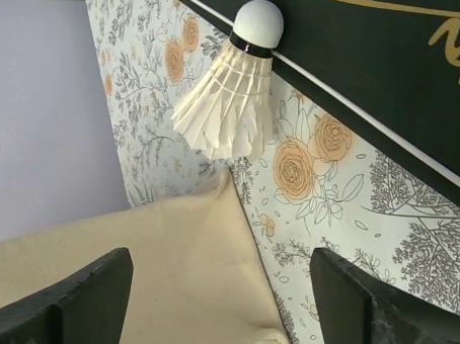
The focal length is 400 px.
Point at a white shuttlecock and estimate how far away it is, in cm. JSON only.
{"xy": [224, 117], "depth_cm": 23.5}
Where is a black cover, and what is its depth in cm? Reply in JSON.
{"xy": [391, 57], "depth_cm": 16.4}
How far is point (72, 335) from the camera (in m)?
0.095
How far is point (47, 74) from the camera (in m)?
0.597
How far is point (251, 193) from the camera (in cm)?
29.7
